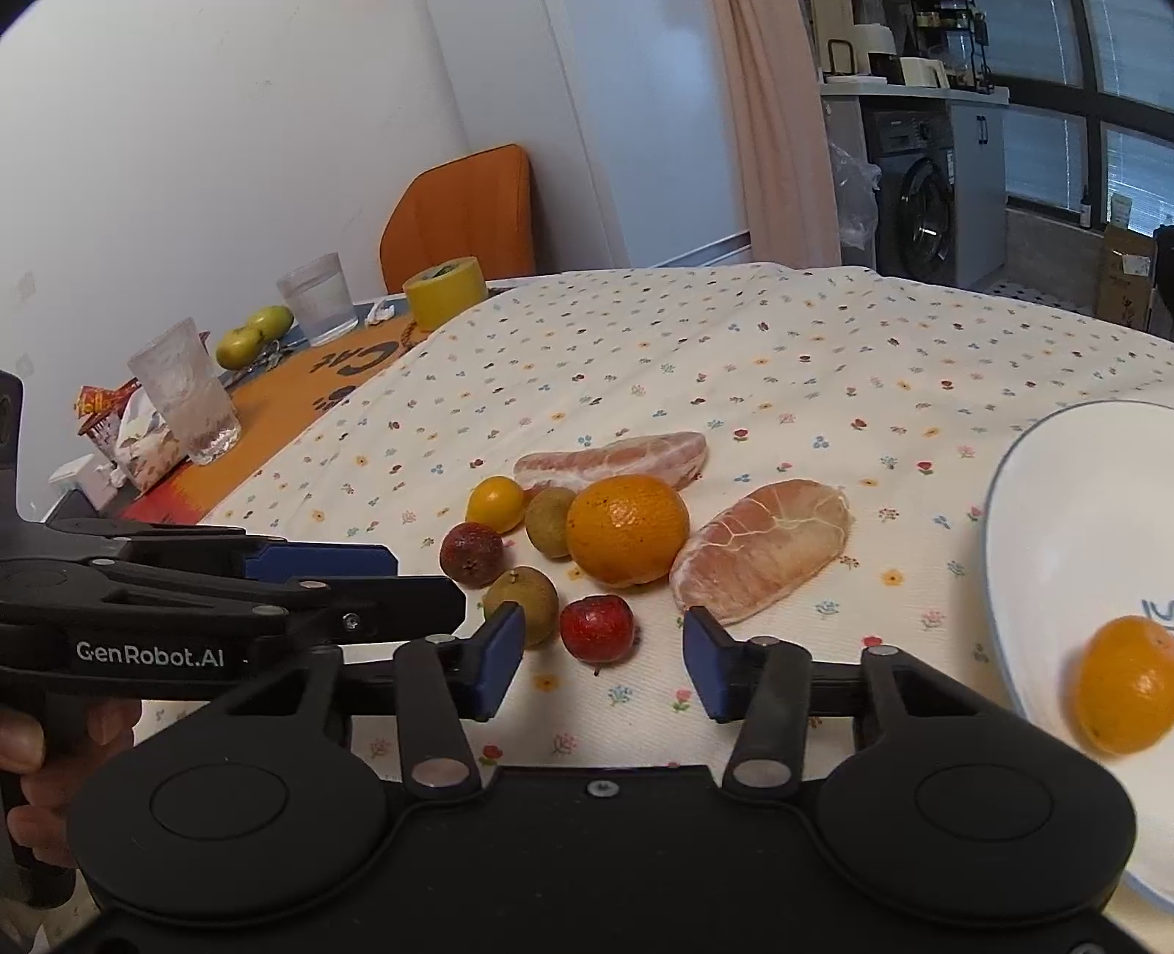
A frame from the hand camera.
Give me the width of the small red fruit, please. (Unit: centimetres)
Answer: Approx. 2.5 centimeters.
Determine the distance from the plate at (1043, 514) to the small red fruit at (596, 628). (Unit: centimetres)
Answer: Approx. 16.1 centimeters.
